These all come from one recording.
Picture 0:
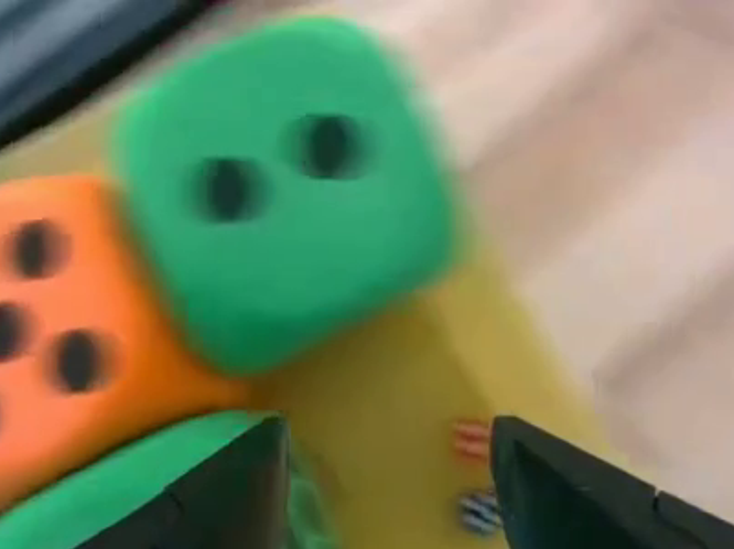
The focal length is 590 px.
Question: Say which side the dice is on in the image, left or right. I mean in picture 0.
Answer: left

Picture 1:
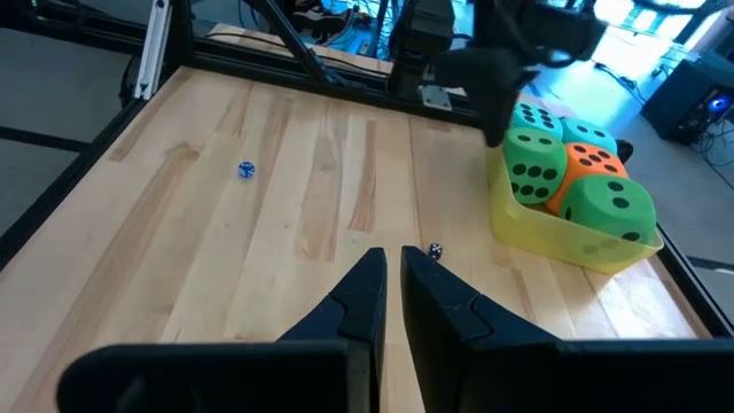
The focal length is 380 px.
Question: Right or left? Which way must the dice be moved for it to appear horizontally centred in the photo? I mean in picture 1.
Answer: left

